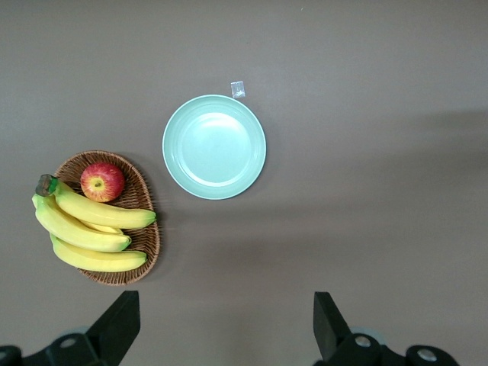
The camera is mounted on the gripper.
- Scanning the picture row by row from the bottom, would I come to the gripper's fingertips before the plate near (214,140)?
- yes
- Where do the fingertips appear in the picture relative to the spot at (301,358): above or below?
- above
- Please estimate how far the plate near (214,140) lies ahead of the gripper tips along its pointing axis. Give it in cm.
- roughly 42.5 cm
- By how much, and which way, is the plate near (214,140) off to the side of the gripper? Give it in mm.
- 52 mm left
